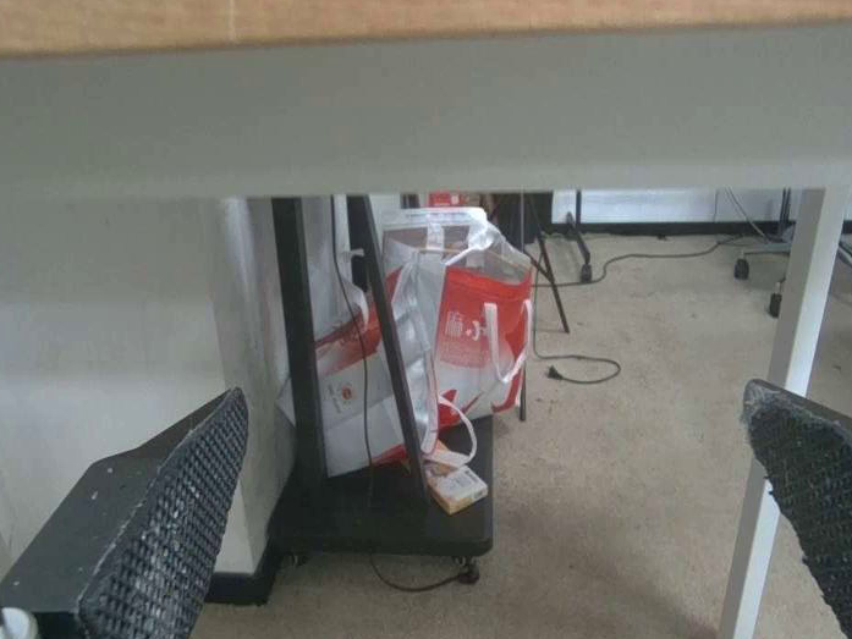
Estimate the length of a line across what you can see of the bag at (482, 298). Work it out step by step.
True size ≈ 23.0 cm
Opposite edges: (424, 322), (532, 278)
Size in the image = √((532 - 424)² + (322 - 278)²) = 117 px
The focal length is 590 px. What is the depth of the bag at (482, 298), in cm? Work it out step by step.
Distance = focal length × true size / size in the image = 590 × 23.0 / 117 = 116.0 cm
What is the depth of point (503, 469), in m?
1.35
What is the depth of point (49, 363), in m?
0.93
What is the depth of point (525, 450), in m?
1.40
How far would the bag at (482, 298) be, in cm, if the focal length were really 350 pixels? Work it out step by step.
Distance = focal length × true size / size in the image = 350 × 23.0 / 117 = 68.8 cm
